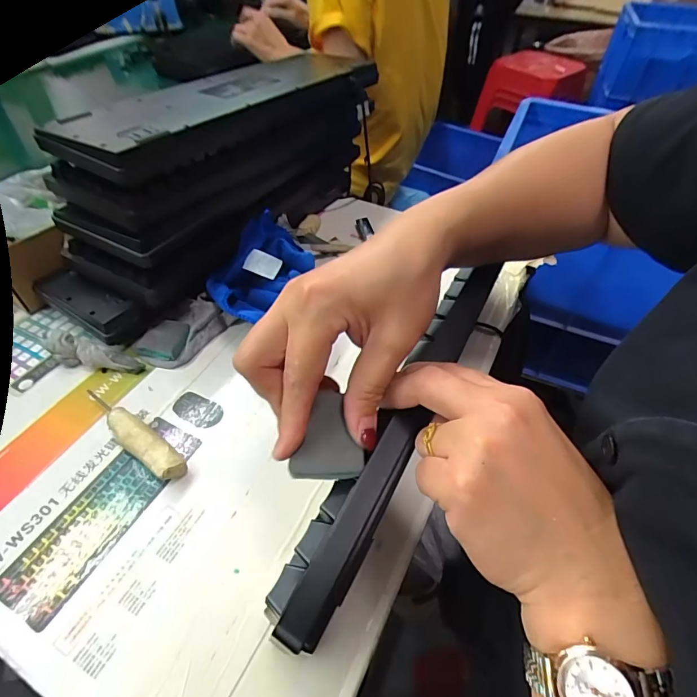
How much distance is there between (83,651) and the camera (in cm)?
28.2

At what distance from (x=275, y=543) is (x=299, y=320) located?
0.669ft

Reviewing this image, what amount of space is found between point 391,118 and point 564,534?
0.86 metres

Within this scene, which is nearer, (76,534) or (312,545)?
(312,545)

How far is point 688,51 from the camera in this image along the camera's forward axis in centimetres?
137.8

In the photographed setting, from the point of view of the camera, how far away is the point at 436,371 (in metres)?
0.22

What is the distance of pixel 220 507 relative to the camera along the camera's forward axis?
0.34 m

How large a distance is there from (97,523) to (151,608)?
0.09 meters

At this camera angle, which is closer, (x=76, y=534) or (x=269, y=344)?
(x=269, y=344)

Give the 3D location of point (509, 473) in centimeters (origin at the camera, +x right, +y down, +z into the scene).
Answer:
(6.9, 5.3, 18.0)

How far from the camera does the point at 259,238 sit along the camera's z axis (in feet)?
1.56

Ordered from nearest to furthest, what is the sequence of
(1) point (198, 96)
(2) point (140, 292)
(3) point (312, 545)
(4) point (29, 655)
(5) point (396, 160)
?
(3) point (312, 545)
(4) point (29, 655)
(2) point (140, 292)
(1) point (198, 96)
(5) point (396, 160)

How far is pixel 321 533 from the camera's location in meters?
0.21

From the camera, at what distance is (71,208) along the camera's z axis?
424 millimetres

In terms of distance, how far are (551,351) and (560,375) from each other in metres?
0.06

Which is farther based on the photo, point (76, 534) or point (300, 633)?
point (76, 534)

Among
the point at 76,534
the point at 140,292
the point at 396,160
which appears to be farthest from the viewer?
the point at 396,160

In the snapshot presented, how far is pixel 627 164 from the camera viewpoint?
283 mm

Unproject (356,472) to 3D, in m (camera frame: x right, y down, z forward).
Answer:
(0.004, 0.067, 0.227)

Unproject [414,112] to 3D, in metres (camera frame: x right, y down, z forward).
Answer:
(0.155, -0.556, 0.995)

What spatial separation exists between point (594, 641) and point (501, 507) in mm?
55

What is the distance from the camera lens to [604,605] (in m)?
0.16

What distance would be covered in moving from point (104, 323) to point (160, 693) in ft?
1.02
